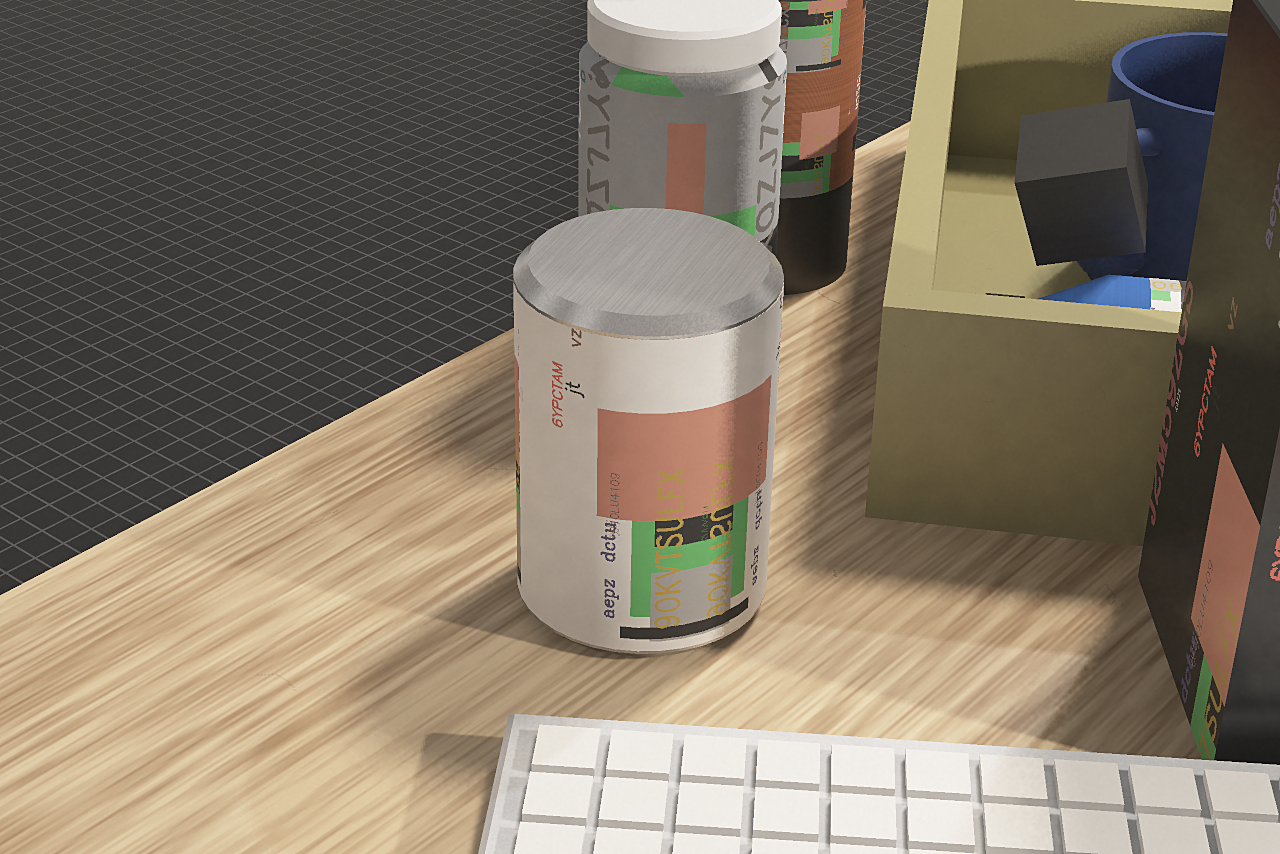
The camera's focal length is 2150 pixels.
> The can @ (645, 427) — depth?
approximately 22.5in
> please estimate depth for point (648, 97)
approximately 26.9in
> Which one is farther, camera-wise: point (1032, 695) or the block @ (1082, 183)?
the block @ (1082, 183)
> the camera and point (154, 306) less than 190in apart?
yes
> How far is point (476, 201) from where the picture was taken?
approximately 90.7in
